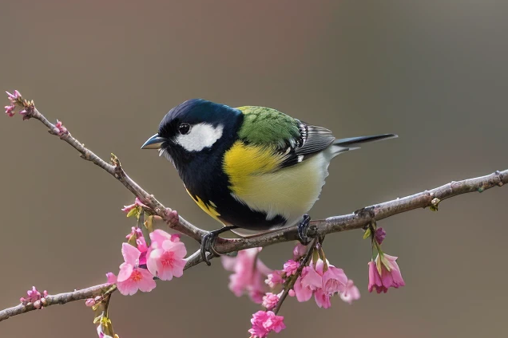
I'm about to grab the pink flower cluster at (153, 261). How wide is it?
about 3.3 centimetres
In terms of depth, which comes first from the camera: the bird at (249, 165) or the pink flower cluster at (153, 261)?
the pink flower cluster
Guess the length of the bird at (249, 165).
about 12.5 centimetres
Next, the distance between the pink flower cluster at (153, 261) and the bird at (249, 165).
about 9.8 centimetres
